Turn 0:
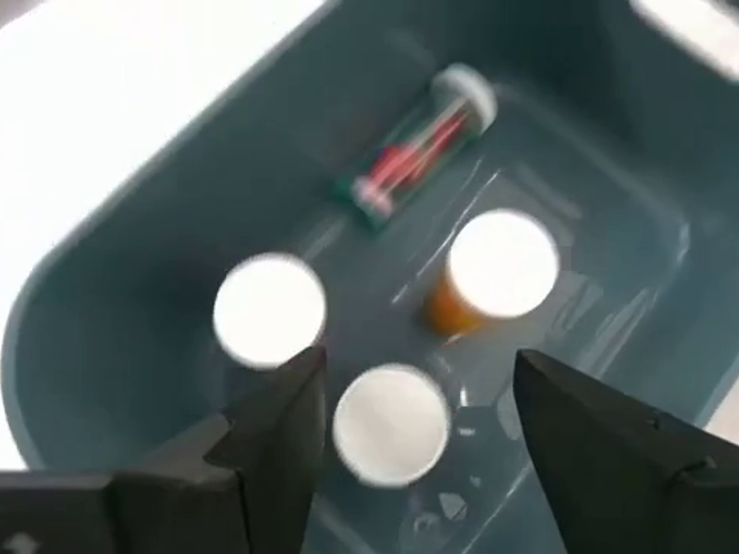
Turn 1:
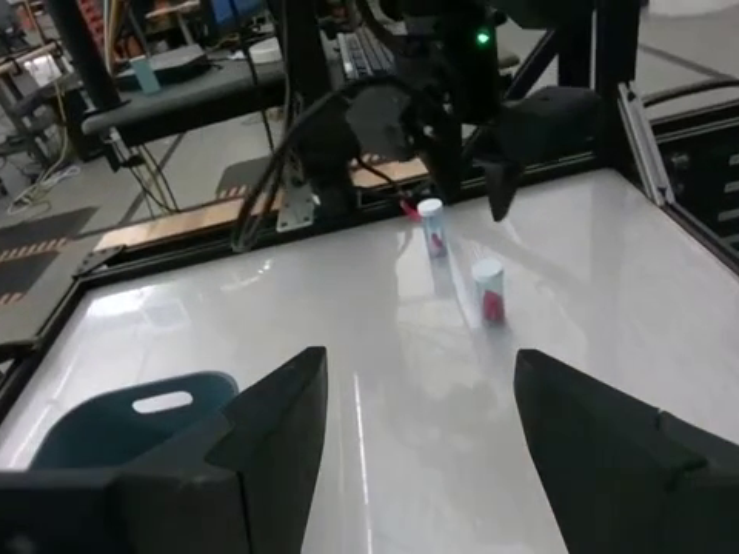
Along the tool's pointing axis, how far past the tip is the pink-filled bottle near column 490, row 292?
30.7 cm

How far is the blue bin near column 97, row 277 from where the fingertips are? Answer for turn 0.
7.6 cm

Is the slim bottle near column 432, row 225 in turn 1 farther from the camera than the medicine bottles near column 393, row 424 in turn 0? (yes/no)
yes

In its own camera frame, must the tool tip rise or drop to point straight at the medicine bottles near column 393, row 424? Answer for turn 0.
down

